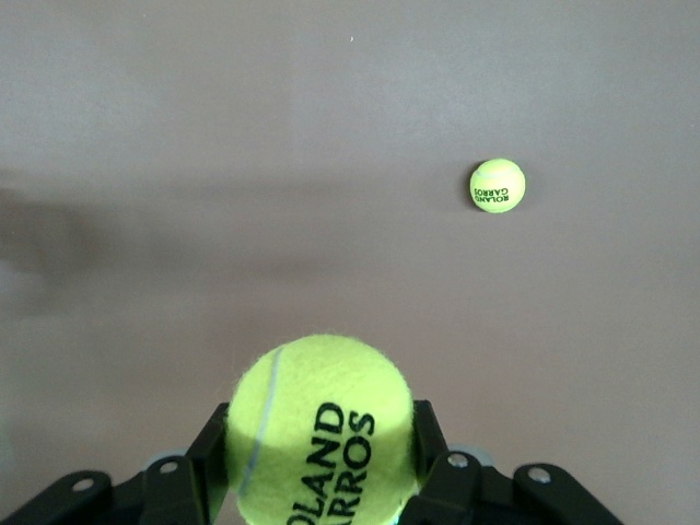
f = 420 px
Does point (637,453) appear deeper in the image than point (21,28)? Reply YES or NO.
YES
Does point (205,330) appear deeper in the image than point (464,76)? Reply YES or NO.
YES
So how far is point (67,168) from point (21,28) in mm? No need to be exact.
Approximately 177 mm
